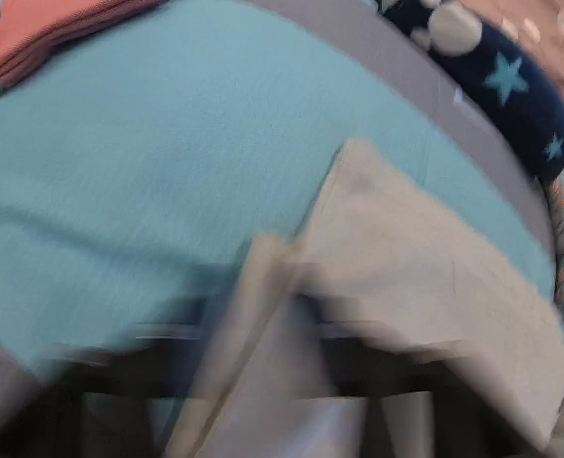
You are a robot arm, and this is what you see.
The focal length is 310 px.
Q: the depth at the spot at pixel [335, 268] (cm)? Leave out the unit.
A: 12.9
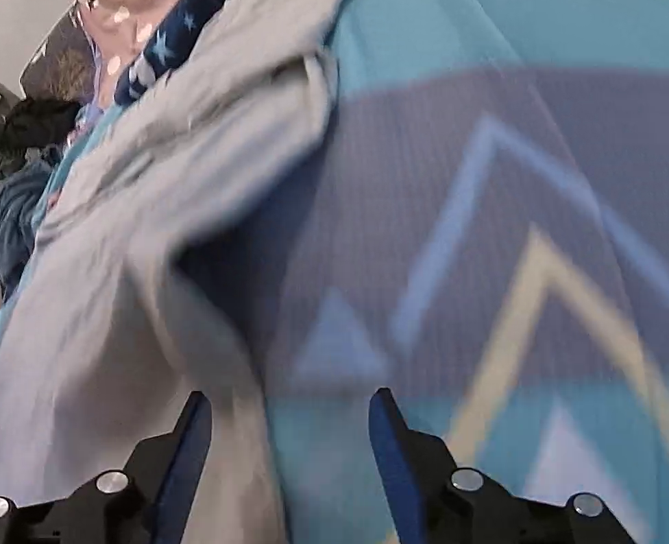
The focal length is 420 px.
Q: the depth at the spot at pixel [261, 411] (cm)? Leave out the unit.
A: 14.0
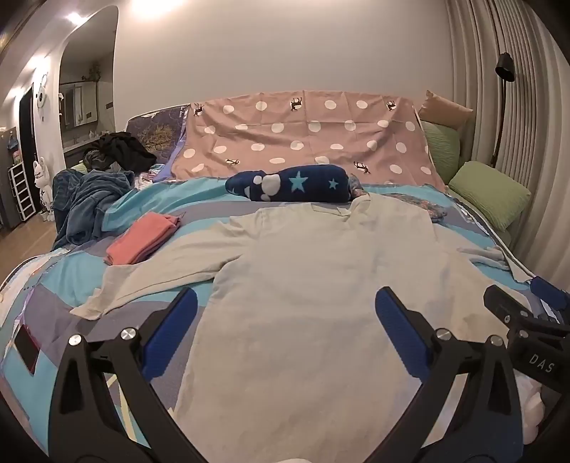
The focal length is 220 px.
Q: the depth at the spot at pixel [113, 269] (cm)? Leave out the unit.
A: 35.5
